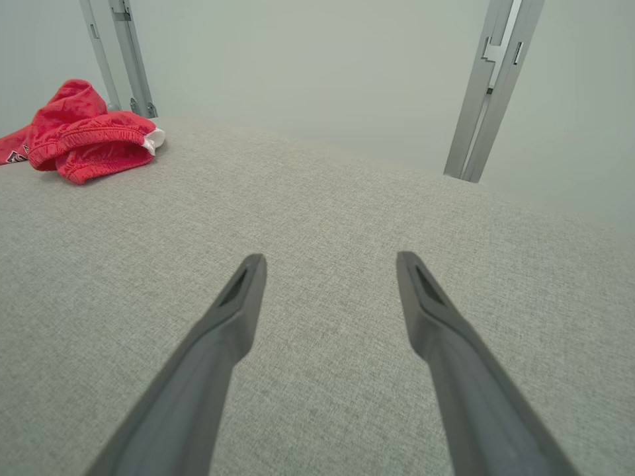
* **the surface at <560, 70> depth (from camera) (millimeters):** 525
* **the surface at <168, 119> range from camera (millimeters):** 555
* **straight-line distance the surface at <122, 44> to the surface at <168, 119> (millimeters):** 687
* **farther item, the surface at <89, 397> vs the surface at <1, 237>:** surface at <1, 237>
* **deeper of the surface at <122, 44> and the surface at <410, 26>:** surface at <122, 44>
* **depth to the surface at <456, 325> (millimeters):** 76
* **line length the surface at <456, 325> to the surface at <560, 70> (millimeters):** 655
* **the surface at <1, 237> to the surface at <410, 26> straight line (millimeters):** 688
